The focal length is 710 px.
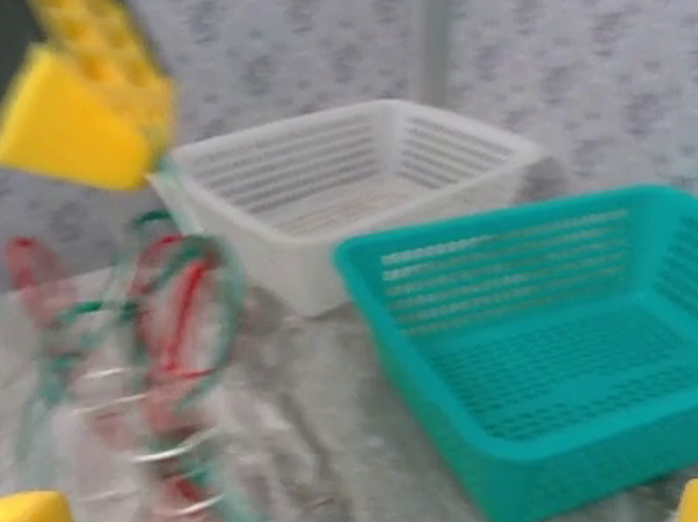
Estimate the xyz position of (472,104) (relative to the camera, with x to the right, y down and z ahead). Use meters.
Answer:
(0.155, -0.197, 0.884)

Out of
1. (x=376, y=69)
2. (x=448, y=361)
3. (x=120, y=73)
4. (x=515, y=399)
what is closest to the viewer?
(x=120, y=73)

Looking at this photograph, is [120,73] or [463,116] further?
[463,116]

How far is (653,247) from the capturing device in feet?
2.157

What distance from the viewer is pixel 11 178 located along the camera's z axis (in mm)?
719

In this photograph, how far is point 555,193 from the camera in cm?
79.4

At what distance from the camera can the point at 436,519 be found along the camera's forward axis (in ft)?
1.486

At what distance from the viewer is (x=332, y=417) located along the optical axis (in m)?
0.538

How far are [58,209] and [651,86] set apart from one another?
0.610 metres

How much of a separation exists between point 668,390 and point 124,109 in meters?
0.504

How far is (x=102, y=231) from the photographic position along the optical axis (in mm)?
790

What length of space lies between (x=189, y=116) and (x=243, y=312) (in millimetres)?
254

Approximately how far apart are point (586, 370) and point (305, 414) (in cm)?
23.2

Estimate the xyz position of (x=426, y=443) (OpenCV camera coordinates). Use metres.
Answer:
(0.057, 0.132, 0.513)

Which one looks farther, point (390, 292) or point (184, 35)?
point (184, 35)

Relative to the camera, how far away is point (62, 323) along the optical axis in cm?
64.9

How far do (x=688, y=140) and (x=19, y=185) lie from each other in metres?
0.651

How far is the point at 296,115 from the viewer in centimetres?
85.5

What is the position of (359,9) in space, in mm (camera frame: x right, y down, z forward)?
(13, -299, 838)

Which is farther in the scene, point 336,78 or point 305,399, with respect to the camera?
point 336,78

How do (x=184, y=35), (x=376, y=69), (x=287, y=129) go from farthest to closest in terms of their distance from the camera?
(x=376, y=69) > (x=287, y=129) > (x=184, y=35)

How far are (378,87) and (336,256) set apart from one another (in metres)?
0.421

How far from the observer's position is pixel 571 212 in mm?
626
